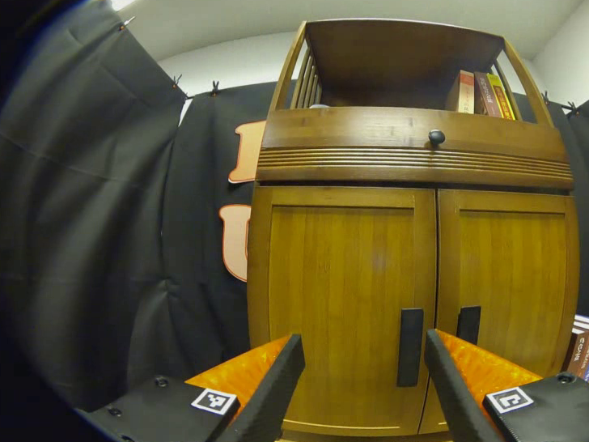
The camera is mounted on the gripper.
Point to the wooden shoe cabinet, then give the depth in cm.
(412, 247), 36 cm

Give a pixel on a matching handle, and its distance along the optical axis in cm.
(468, 325), 29 cm

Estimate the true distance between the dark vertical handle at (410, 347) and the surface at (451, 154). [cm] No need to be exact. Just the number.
36

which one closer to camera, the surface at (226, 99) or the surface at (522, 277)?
surface at (522, 277)

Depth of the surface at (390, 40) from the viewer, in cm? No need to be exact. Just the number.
58

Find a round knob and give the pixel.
(436, 137)

